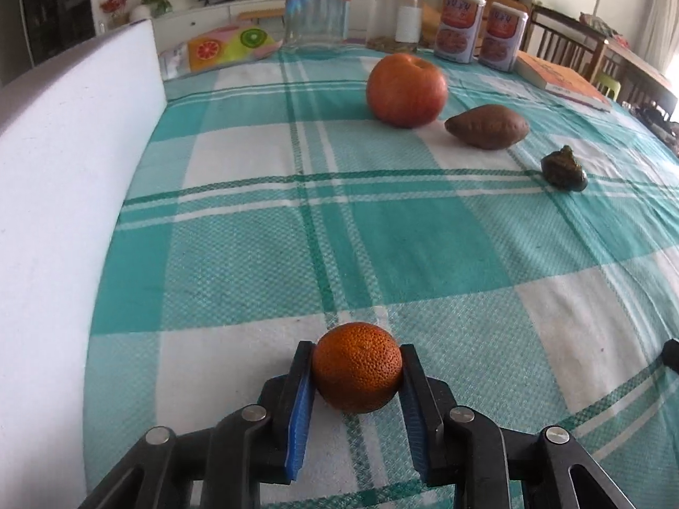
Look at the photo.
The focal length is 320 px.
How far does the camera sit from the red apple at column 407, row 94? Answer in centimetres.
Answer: 21.8 cm
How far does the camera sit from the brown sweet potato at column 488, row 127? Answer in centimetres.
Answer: 21.9 cm
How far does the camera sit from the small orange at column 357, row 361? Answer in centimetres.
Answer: 9.6 cm
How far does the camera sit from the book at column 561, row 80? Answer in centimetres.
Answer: 40.7 cm
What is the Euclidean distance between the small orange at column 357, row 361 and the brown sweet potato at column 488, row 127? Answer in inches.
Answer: 8.4 in
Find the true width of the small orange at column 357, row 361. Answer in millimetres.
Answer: 29 mm
